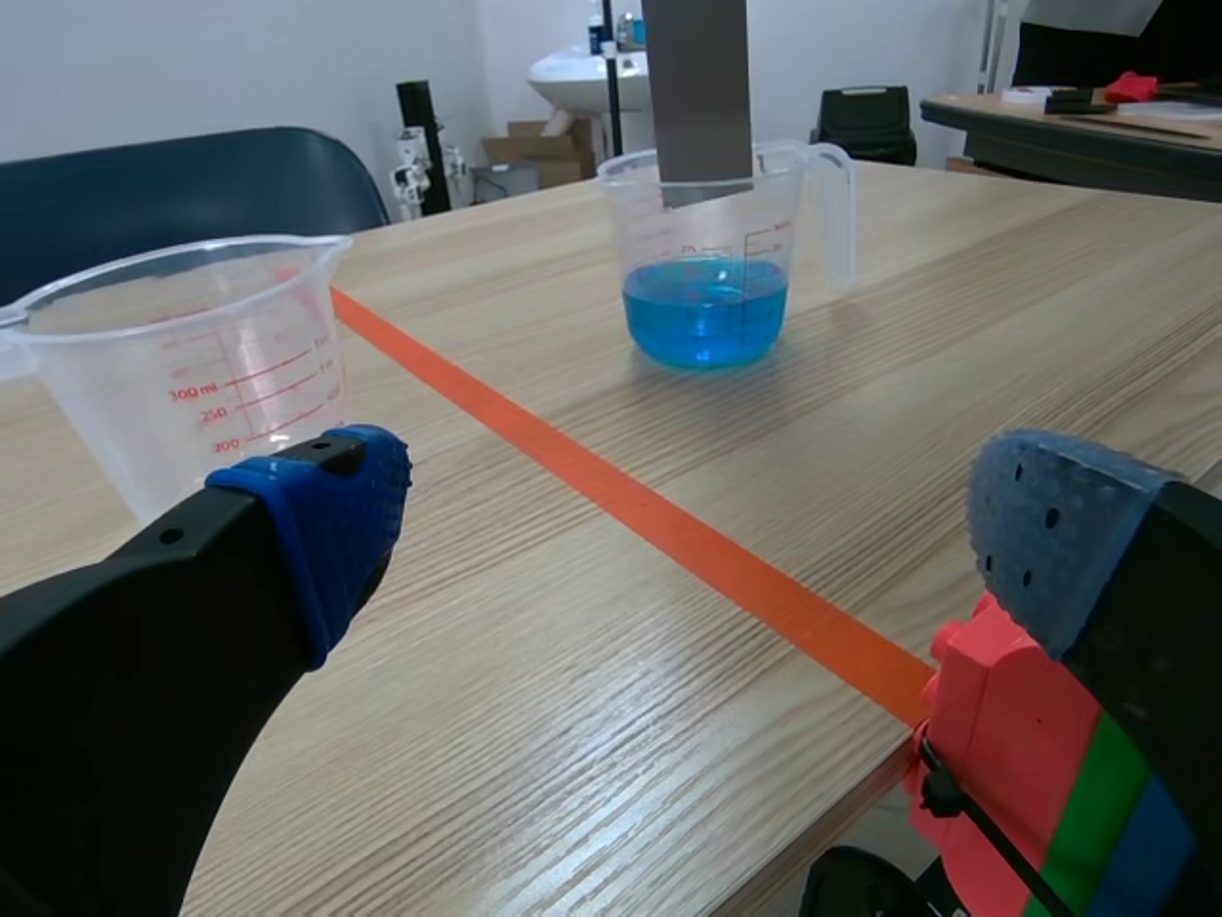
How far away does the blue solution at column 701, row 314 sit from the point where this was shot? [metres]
Roughly 0.331 m from the viewpoint.
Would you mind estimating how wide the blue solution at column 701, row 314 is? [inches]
Looks like 1.9 in.
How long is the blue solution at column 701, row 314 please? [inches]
Approximately 2.9 in.
